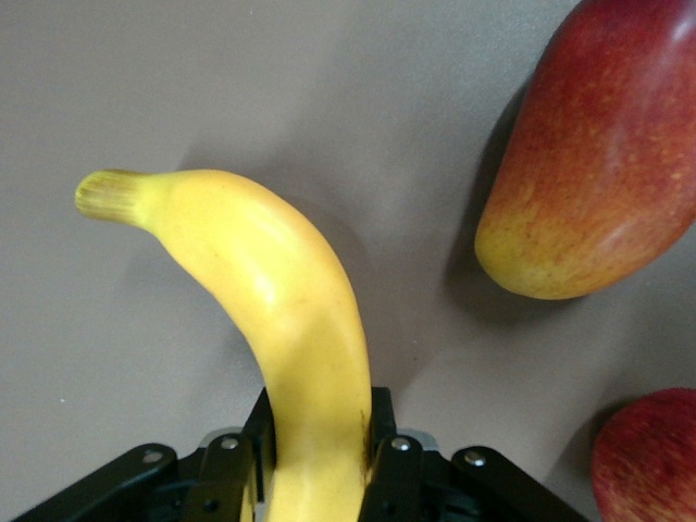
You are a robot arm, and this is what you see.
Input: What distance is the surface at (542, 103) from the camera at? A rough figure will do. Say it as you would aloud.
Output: One hundred thirty-two millimetres
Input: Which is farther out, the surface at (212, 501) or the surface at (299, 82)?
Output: The surface at (299, 82)
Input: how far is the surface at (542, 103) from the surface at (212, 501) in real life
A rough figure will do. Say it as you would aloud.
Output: One hundred forty-one millimetres
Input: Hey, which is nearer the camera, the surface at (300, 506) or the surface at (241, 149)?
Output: The surface at (300, 506)
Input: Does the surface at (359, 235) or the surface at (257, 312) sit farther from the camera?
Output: The surface at (359, 235)
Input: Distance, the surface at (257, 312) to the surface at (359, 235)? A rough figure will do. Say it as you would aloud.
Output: Sixty-eight millimetres
